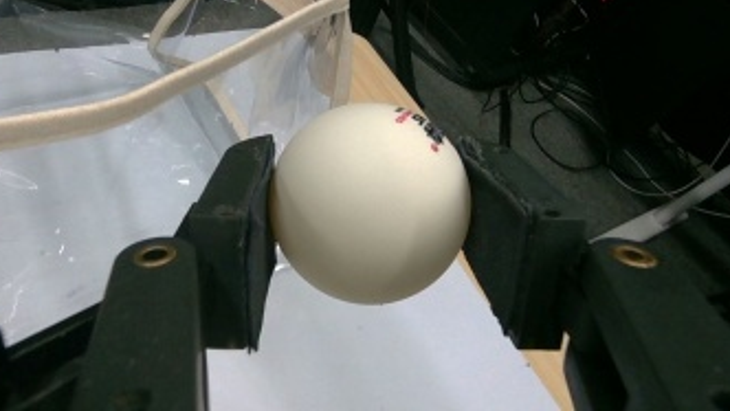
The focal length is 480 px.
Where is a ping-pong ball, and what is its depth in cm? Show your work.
Pixel: (370, 185)
Edges: (370, 104), (370, 302)
Size in pixels = 302 - 104 = 198 px
Real size ~ 3.8 cm
Depth = focal length * real size / size in pixels = 480 * 3.8 / 198 = 9.2 cm
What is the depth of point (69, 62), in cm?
41.2
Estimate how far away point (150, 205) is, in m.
0.354
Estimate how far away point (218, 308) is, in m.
0.074
